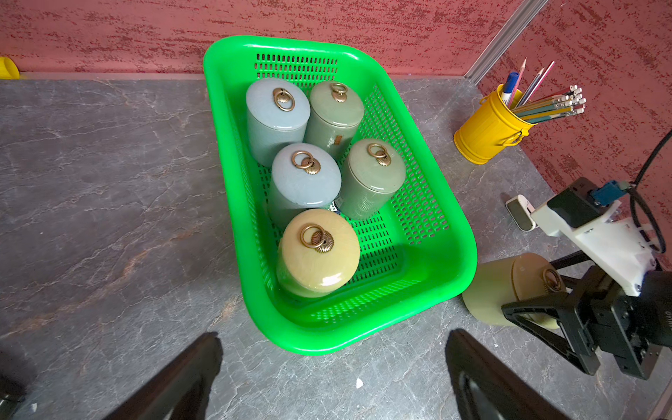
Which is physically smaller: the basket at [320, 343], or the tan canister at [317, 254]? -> the tan canister
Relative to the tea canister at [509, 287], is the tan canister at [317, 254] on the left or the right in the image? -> left
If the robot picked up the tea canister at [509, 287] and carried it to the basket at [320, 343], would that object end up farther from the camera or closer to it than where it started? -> closer
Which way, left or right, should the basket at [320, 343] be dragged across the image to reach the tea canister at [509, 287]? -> right
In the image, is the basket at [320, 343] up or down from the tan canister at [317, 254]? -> down
